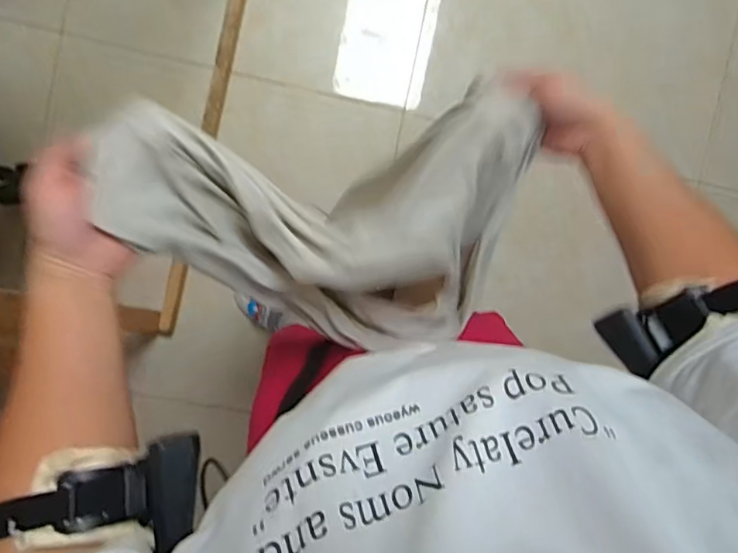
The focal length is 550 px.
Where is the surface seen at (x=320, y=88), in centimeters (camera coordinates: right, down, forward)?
(-11.6, -46.7, 133.4)

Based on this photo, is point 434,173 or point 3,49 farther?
point 3,49

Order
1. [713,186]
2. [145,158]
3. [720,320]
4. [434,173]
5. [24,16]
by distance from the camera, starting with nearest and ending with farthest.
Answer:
[720,320] < [145,158] < [434,173] < [24,16] < [713,186]

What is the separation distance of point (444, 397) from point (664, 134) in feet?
4.632

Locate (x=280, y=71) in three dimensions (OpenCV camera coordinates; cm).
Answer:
(-20.9, -49.9, 131.2)

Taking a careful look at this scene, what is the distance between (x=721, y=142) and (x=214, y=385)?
5.157 ft

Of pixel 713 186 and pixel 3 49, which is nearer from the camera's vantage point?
pixel 3 49

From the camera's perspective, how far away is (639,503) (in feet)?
0.778

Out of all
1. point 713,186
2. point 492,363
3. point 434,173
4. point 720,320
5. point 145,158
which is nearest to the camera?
point 492,363

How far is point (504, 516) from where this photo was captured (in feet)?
0.812

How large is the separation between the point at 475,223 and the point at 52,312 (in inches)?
14.70

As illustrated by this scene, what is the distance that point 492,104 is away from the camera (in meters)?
0.467

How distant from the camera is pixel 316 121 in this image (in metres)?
1.345

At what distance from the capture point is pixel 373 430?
29.1cm

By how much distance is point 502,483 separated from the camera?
258 mm

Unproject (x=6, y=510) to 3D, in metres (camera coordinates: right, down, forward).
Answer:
(-0.207, 0.133, 0.344)

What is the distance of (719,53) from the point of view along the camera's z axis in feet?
4.784

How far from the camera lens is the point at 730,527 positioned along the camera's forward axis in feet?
0.731

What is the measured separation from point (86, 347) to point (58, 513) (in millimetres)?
109

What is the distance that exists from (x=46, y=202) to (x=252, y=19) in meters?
1.046

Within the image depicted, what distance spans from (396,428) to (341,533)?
5.9 centimetres

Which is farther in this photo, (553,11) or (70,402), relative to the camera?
(553,11)

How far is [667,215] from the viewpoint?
0.419m
